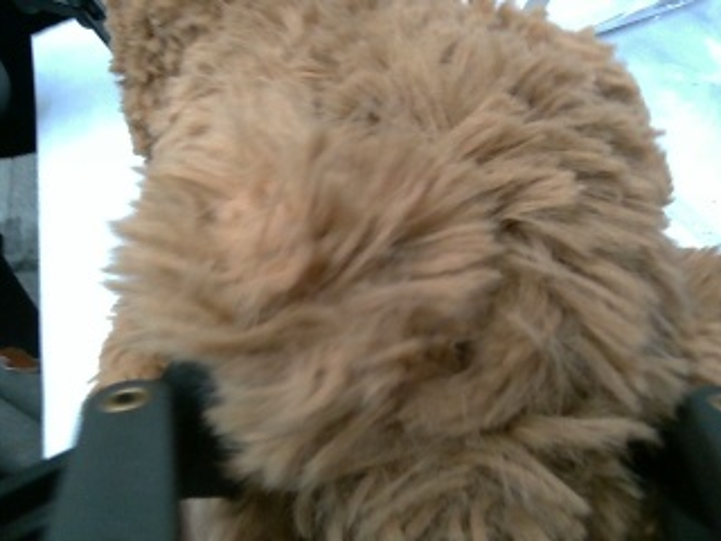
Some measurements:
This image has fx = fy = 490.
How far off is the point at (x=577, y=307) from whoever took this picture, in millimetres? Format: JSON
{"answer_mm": 68}
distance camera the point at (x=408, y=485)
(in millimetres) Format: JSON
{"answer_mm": 65}
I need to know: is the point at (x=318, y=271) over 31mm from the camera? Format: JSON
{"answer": true}
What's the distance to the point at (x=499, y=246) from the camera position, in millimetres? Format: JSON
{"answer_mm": 68}
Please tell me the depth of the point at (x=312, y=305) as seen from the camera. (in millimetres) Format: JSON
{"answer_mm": 66}
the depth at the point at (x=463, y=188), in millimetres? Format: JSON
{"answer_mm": 70}
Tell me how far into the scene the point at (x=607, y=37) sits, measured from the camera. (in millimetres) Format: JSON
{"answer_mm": 285}
